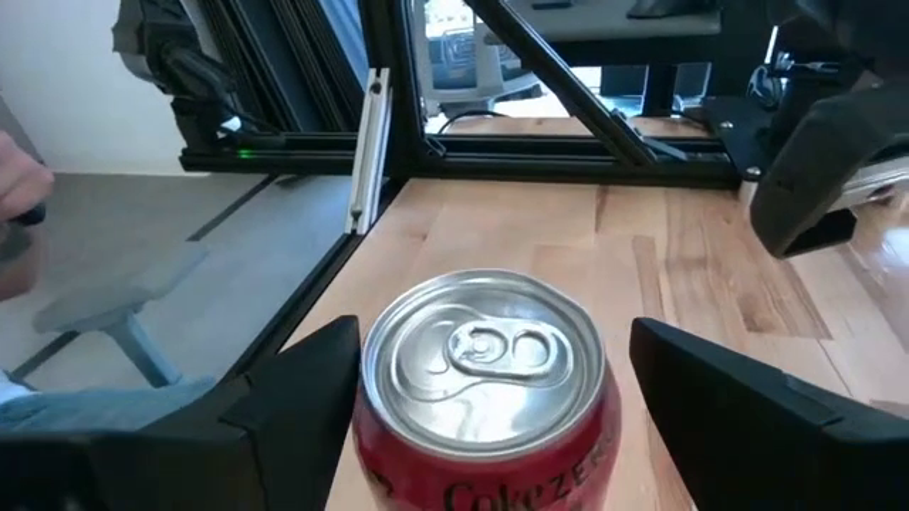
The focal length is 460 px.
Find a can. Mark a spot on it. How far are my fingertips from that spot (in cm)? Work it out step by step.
Where the fingertips would meet: at (508, 335), depth ≈ 10.9 cm
Can: at (487, 420), depth ≈ 8.9 cm
Forward = object depth − fingertip depth = 8.9 − 10.9 = -2.0 cm
Right of the fingertips ≈ -0.6 cm
Down from the fingertips ≈ 1.3 cm
Total distance = √(forward² + right² + down²) = √((-2.0)² + (-0.6)² + 1.3²) = 2.5 cm
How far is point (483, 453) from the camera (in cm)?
8.4
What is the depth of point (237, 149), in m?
0.52
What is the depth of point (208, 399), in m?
0.07
